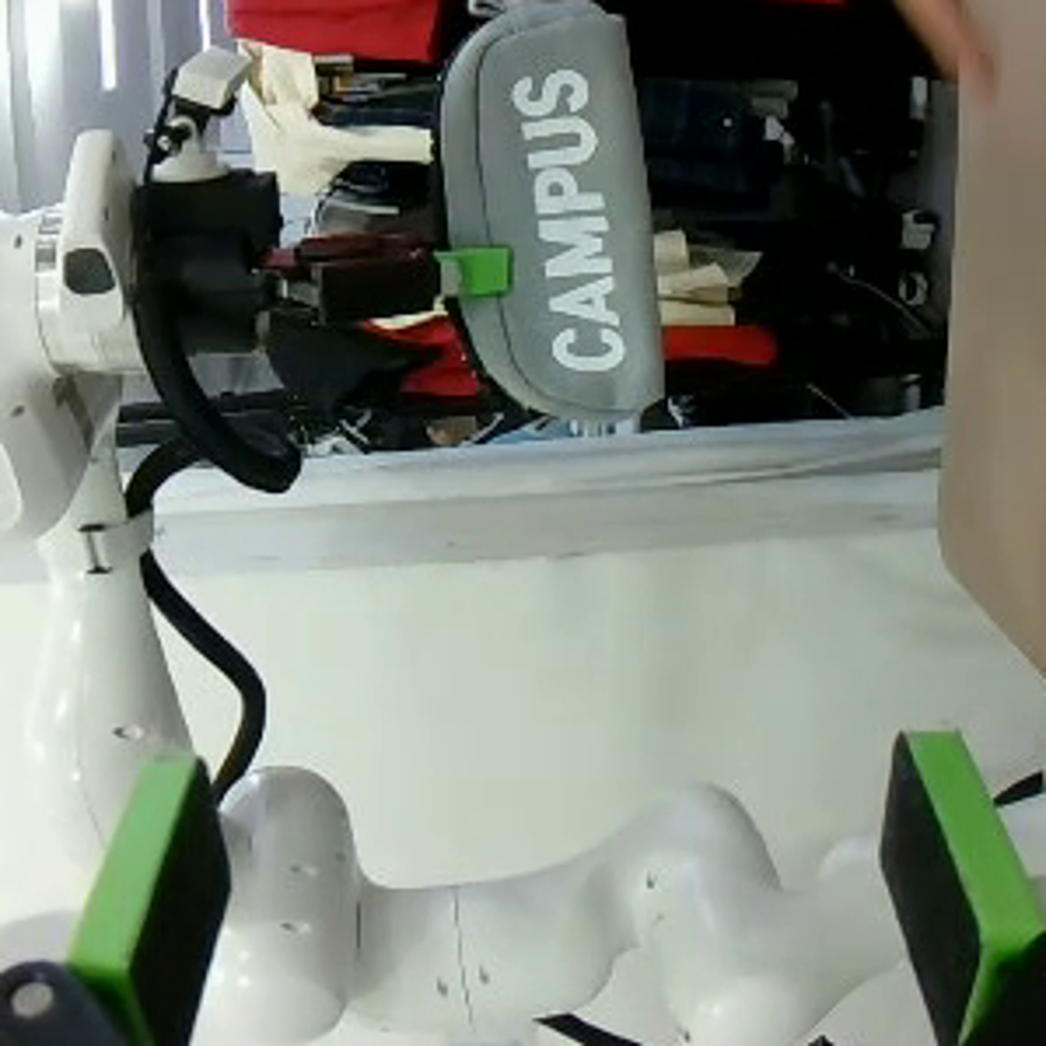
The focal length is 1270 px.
Prompt: Does the grey pouch seen at (543, 176) stretch wider than 13cm? Reply YES or NO.
Response: NO

Prompt: how long the grey pouch seen at (543, 176) is?
Response: 20.2cm

Prompt: Can you tell how far the grey pouch seen at (543, 176) is from the camera?
Response: 60.0cm

